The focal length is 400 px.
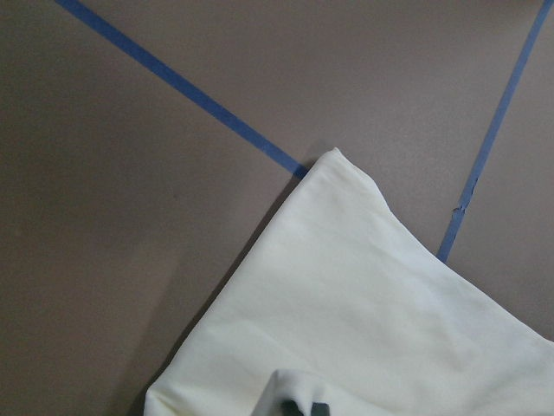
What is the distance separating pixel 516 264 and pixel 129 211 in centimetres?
31.7

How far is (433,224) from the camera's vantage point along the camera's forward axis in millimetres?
327

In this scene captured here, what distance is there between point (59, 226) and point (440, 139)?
0.298 meters

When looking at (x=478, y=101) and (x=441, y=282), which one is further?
(x=478, y=101)

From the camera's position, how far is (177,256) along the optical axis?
0.257 meters

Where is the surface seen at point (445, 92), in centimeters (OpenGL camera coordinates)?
(14.9, 10.4, -35.6)

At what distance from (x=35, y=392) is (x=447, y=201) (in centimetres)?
31.8

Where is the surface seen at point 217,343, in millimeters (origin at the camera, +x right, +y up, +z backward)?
(-37, -83, -252)

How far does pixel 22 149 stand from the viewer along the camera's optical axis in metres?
0.238

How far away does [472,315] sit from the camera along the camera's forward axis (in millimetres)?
315

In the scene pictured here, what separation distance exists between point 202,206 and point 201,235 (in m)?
0.019

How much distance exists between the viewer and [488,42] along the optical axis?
38.5 cm

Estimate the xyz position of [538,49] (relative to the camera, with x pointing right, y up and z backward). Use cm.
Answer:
(26.6, 16.3, -40.8)

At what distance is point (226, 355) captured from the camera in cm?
25.2

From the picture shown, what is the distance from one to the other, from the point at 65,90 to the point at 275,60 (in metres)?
0.147

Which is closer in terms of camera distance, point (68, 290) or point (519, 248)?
point (68, 290)

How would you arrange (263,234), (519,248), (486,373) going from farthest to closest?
1. (519,248)
2. (486,373)
3. (263,234)

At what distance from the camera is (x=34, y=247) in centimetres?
23.1

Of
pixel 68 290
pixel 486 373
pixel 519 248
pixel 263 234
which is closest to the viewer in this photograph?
pixel 68 290

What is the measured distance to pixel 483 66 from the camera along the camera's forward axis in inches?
14.85

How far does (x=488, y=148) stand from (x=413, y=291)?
159 millimetres

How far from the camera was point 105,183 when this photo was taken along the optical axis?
0.250 meters

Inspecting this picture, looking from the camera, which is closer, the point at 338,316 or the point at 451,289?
the point at 338,316
